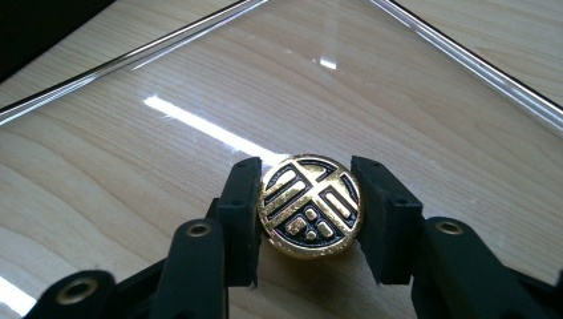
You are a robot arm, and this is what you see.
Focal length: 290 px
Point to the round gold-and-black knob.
x=310, y=205

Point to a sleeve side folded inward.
This image doesn't seem to have a sleeve side folded inward in it.

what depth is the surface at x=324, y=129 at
13.5cm, roughly.

